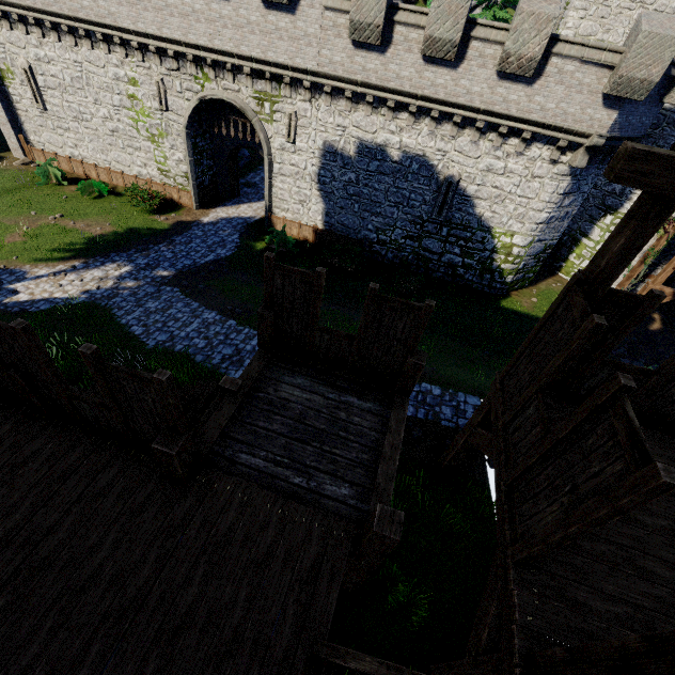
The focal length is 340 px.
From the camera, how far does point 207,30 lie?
603 inches

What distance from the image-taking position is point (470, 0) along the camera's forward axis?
12054mm

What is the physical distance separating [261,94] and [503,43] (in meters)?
10.8

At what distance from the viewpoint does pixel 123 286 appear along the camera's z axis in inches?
617

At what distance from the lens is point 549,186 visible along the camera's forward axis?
1576 centimetres

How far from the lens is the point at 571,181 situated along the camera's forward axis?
15670 mm

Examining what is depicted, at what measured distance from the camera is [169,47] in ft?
53.3

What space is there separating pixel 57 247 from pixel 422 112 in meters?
18.8

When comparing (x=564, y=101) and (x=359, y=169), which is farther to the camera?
(x=359, y=169)

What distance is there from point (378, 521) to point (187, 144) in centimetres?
2198

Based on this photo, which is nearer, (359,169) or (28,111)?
(359,169)

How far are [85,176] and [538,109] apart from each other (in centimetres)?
2654

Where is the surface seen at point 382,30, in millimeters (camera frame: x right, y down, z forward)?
(1774, -12012, 13342)

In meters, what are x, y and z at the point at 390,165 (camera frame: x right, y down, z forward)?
(2.65, -8.65, 17.13)

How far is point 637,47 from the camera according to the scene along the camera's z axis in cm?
1155

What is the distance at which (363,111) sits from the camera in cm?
1600

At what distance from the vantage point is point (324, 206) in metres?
19.5

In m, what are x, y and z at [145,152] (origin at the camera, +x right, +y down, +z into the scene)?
(-11.59, -11.19, 20.62)

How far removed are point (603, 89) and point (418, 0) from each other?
115 ft

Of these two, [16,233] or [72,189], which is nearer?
[16,233]

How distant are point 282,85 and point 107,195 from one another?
1332 centimetres

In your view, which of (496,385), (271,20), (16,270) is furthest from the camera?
(16,270)

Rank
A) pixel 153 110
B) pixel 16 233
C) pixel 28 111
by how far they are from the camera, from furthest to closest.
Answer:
pixel 28 111, pixel 153 110, pixel 16 233
